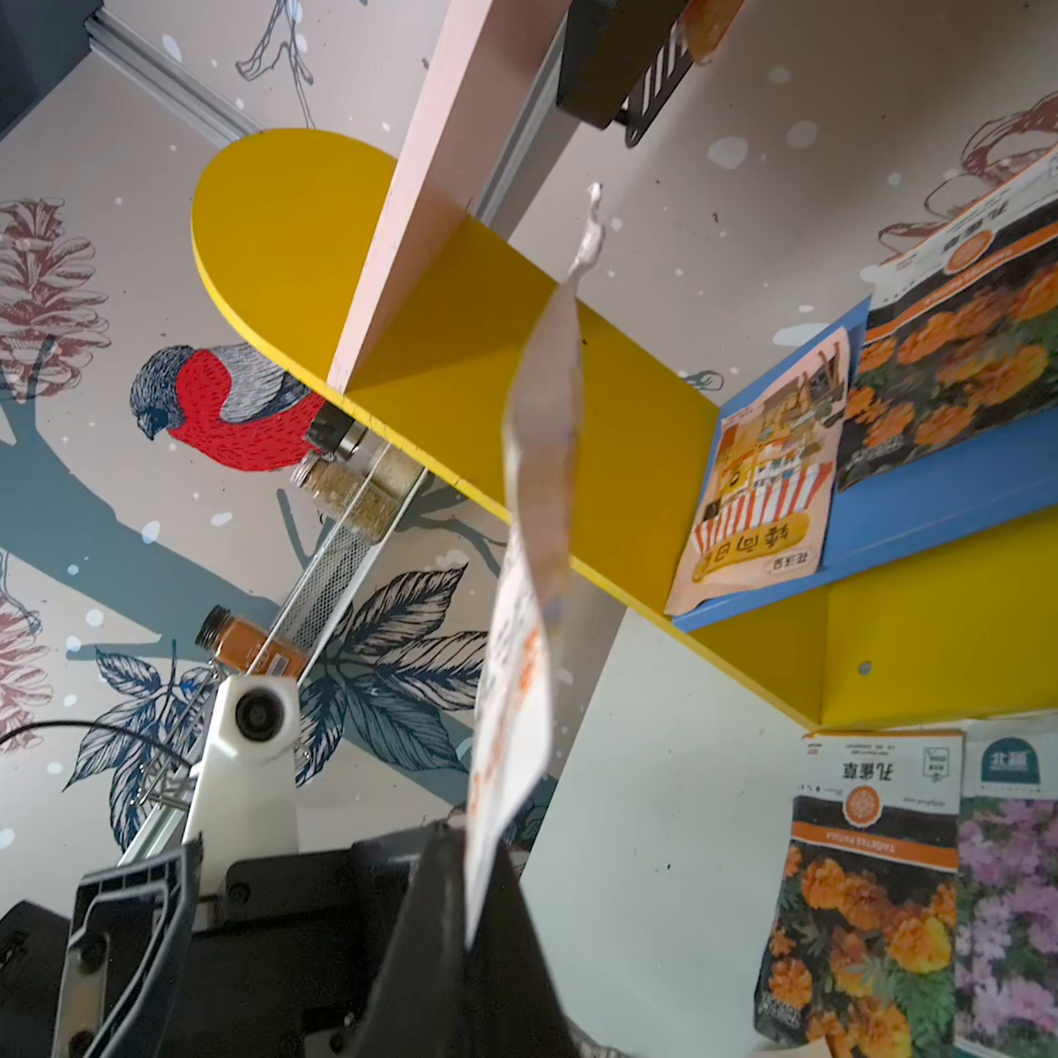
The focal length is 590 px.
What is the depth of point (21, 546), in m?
0.65
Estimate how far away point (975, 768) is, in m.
0.32
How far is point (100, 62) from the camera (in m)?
0.76
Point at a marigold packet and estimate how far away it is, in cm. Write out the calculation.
Pixel: (857, 979)
Edge pixels: (780, 891), (955, 896)
Apparent size = √((955 - 780)² + (896 - 891)²) = 175 px
Physical size ≈ 9.5 cm
Distance = focal length · physical size / apparent size = 590 · 9.5 / 175 = 32.0 cm
